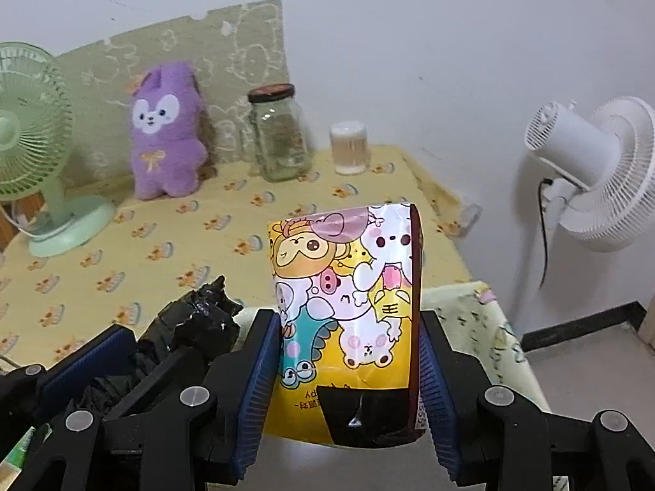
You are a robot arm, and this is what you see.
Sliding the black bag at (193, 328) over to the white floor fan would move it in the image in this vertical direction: up.
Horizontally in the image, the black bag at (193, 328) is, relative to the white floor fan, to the left.
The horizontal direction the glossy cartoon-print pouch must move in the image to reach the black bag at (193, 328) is left.
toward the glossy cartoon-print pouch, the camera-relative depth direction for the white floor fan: closer
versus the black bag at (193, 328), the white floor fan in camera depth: farther
